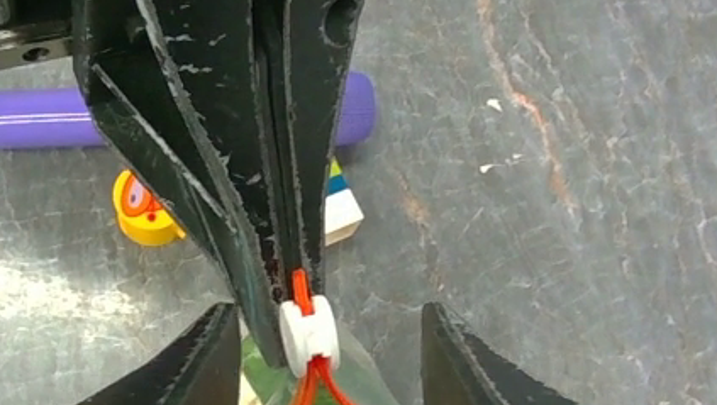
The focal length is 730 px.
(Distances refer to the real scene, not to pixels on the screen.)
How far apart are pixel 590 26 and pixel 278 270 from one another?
1.436 feet

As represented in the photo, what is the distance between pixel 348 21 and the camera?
0.452ft

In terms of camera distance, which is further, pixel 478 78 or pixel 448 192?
pixel 478 78

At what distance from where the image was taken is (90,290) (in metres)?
0.389

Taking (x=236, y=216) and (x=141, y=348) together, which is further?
(x=141, y=348)

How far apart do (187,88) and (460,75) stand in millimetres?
379

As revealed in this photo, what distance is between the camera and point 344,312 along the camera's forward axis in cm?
41.5

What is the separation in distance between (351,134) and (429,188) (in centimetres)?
6.5

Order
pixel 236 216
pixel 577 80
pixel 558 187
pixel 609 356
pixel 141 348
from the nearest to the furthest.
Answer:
pixel 236 216
pixel 141 348
pixel 609 356
pixel 558 187
pixel 577 80

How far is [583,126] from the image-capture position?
0.496 metres

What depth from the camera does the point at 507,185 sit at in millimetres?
468

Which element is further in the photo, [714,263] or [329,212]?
[714,263]

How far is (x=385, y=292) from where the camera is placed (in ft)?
1.394

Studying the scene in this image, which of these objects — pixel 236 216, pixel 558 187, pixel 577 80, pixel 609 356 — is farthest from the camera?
pixel 577 80

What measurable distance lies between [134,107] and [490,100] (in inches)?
14.09

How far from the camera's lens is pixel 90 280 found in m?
0.391

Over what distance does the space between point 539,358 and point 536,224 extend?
0.084 m

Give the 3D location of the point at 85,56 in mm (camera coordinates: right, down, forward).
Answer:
(-58, -31, 155)

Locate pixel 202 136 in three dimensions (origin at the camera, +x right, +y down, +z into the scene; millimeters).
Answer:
(-29, -12, 134)

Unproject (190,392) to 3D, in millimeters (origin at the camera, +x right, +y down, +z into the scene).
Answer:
(-22, 25, 94)

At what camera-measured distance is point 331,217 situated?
399mm

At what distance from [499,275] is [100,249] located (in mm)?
232

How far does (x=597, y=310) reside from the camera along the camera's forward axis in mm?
450
